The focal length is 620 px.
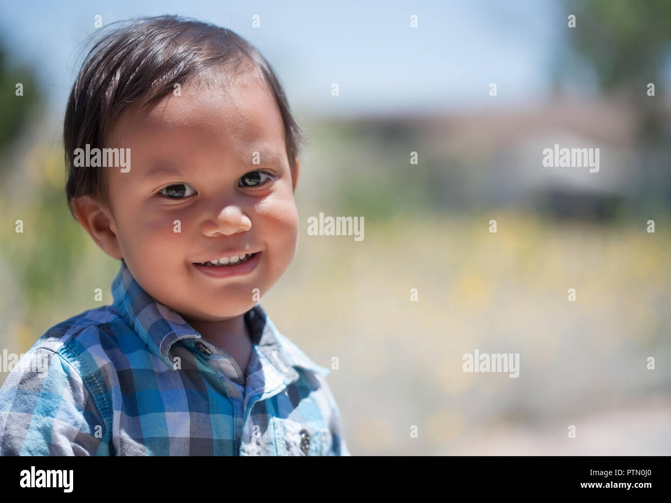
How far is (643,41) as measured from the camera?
6.75 m

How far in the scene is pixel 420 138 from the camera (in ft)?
30.3

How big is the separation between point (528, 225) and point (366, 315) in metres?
2.48

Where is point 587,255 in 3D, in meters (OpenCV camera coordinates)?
(1.90, 0.03, 4.69)

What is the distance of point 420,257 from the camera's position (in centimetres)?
450

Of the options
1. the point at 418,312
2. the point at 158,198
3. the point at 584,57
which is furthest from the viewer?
the point at 584,57

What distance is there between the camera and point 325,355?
3244 millimetres

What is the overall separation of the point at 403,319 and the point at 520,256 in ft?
3.64

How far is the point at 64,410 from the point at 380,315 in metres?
2.69

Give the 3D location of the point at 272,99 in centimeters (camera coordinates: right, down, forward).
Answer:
(-12, -29, 117)

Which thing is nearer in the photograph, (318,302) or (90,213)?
(90,213)

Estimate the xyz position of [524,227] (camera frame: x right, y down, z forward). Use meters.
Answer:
(1.52, -0.20, 5.00)

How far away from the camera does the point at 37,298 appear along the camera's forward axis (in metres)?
2.51

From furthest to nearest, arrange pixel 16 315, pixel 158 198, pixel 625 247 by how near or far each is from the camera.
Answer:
pixel 625 247, pixel 16 315, pixel 158 198

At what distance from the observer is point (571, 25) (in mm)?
6480

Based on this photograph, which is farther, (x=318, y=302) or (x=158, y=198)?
(x=318, y=302)

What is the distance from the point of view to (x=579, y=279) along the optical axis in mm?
4234

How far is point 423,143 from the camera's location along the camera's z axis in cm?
911

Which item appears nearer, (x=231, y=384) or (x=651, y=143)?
(x=231, y=384)

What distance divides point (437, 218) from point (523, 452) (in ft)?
11.4

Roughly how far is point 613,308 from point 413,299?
133 cm

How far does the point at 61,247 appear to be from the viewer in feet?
8.42

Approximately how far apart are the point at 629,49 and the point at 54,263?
652cm
